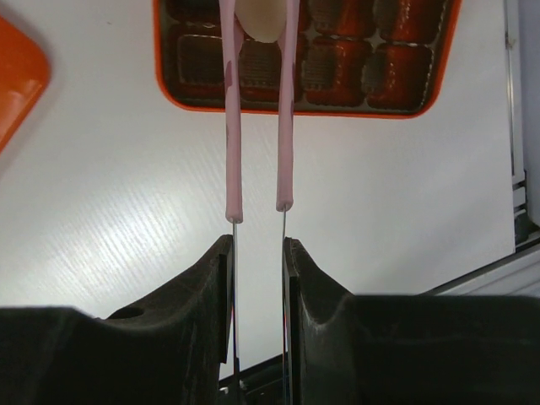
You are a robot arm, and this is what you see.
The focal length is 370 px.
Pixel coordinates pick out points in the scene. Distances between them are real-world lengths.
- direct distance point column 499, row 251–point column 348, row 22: 309 mm
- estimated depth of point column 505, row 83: 317 mm
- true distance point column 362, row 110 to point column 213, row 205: 142 mm
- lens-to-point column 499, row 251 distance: 394 mm
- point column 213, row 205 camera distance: 309 mm
